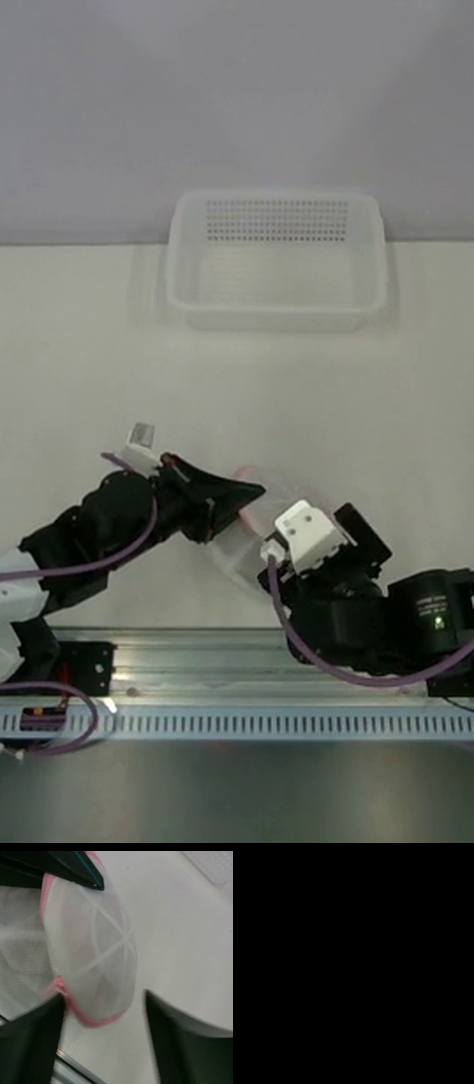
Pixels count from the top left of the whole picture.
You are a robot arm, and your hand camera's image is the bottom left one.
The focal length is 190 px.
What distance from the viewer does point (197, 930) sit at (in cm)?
41.0

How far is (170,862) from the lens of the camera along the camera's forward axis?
1.410ft

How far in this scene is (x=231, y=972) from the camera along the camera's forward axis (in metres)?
0.416

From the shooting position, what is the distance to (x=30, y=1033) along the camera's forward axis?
0.078 m

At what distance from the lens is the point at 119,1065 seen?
0.943 ft

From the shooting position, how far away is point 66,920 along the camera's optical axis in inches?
5.30

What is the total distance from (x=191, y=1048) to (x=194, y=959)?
1.137 feet

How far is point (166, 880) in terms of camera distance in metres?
0.412

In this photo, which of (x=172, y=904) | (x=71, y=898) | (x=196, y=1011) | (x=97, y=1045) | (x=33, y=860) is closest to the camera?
(x=33, y=860)

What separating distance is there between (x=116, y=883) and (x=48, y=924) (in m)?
0.275

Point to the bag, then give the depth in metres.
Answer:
[89,953], 0.150 metres

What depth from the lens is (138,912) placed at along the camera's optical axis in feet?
1.204

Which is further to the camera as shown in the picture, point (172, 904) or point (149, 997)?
point (172, 904)

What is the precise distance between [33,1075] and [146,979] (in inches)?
10.79

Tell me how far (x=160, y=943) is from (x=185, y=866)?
0.702ft

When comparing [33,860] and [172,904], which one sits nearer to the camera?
[33,860]

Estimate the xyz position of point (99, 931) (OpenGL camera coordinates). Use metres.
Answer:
(-0.014, 0.030, -0.157)

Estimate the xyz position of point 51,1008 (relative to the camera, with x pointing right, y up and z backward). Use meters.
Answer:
(-0.038, -0.023, -0.107)
